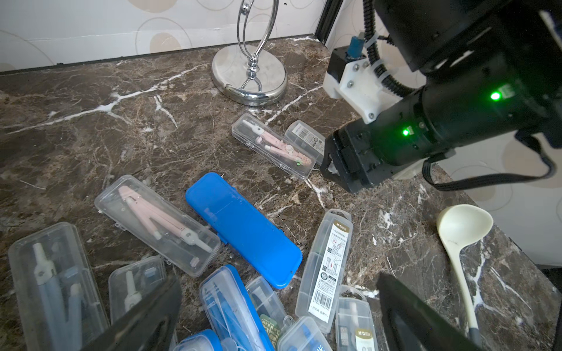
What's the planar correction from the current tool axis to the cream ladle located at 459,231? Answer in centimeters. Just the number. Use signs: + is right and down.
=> [+29.0, +12.9]
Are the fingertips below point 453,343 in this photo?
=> no
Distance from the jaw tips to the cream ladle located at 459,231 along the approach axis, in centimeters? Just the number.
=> 18.0
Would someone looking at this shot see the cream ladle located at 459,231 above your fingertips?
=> yes
